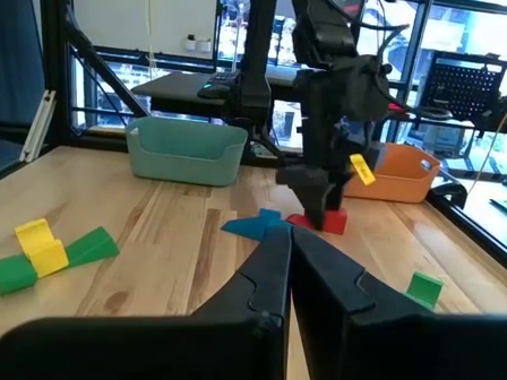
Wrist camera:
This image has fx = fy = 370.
If a scanner bar swept this photo starting at its right side, which would it pass over later, the red block @ 335,216 or the green block @ 14,274? -> the green block
Using only one horizontal arrow key, which one, right or left, walks a crosshair from the red block @ 335,216 onto the green block @ 14,274? -> left
In a nearest-first ordering of the green block @ 14,274 and the red block @ 335,216 by distance from the camera, would placing the red block @ 335,216 second be correct or wrong? -> correct
